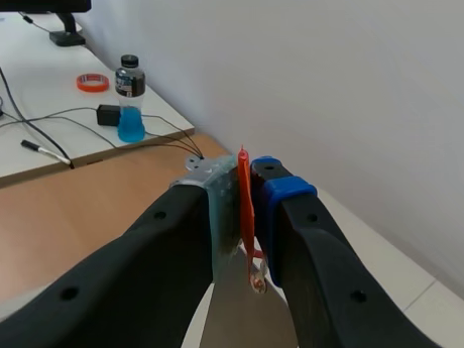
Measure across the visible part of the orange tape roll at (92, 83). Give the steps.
Physical size ≈ 9.4 cm
Edges: (76, 83), (109, 83)
Apparent size = 109 − 76 = 33 px
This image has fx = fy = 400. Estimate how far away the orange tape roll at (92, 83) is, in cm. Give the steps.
Depth = focal length × physical size ÷ apparent size = 400 × 9.4 ÷ 33 = 113.9 cm
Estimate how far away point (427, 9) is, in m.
0.597
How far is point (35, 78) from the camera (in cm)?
117.2
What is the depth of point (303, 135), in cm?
86.4
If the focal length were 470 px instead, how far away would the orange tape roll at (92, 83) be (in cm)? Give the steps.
Depth = focal length × physical size ÷ apparent size = 470 × 9.4 ÷ 33 = 133.9 cm
